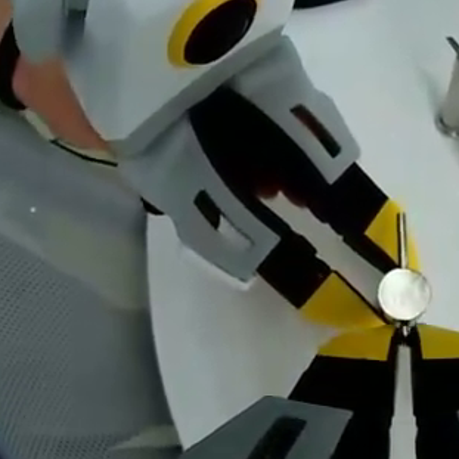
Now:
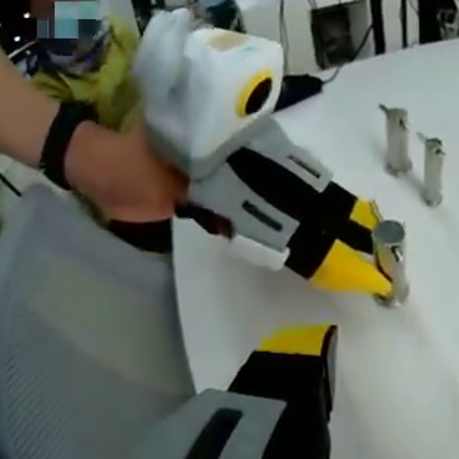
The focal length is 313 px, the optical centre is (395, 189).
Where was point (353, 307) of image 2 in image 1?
hidden
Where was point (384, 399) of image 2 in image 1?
hidden
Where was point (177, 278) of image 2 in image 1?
[153, 220]
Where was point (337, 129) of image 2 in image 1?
[382, 47]
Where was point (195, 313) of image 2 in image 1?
[167, 273]
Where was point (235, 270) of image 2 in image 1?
hidden
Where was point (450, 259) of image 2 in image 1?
out of view
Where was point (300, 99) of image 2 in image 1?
out of view
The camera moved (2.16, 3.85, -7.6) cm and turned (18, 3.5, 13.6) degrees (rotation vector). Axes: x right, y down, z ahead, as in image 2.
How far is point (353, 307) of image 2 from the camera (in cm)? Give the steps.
Same point in image 1: hidden, so can't triangulate
Depth ≈ 20.9 cm
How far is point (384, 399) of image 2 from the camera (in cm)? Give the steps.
Same point in image 1: hidden, so can't triangulate
Depth ≈ 16.1 cm
